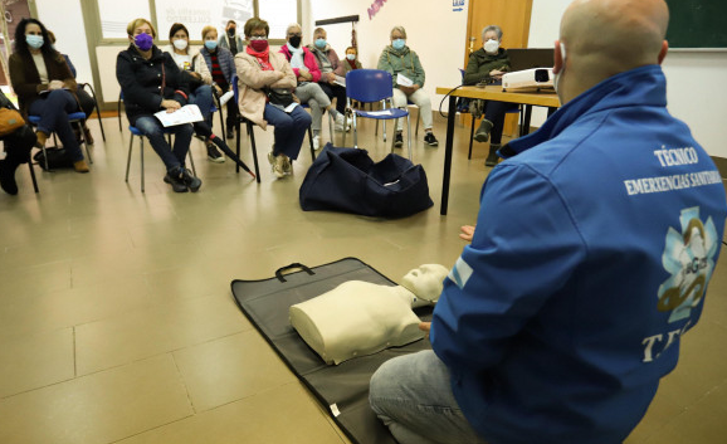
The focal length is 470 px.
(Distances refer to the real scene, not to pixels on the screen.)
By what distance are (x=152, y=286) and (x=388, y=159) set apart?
171 centimetres

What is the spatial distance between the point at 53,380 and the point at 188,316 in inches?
20.0

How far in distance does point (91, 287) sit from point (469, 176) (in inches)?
117

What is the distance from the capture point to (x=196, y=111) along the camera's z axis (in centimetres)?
354

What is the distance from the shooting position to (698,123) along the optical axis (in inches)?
163

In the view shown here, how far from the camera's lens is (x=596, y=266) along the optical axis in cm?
71

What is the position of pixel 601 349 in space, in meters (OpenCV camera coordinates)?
(0.38, 0.20, 0.78)

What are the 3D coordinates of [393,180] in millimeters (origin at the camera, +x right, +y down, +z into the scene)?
(192, -278, 3122)

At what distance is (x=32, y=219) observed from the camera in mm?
2872

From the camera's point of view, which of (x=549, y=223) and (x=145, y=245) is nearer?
(x=549, y=223)

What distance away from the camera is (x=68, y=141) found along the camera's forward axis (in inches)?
154

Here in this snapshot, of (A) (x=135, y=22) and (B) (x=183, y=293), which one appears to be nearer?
(B) (x=183, y=293)

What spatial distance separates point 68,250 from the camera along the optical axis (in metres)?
2.44

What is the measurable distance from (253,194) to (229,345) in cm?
190

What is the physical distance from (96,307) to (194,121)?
1928 mm

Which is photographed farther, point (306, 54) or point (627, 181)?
point (306, 54)

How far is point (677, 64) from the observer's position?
4.17m

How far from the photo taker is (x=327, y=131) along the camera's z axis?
6091 mm

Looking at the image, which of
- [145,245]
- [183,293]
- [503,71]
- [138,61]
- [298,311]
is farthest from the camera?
[503,71]

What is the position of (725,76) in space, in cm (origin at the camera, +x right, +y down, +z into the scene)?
(292, -118, 391)

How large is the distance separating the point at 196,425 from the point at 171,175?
8.51ft

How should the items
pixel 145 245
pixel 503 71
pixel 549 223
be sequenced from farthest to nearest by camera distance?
pixel 503 71 > pixel 145 245 > pixel 549 223

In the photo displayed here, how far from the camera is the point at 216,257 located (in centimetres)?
241
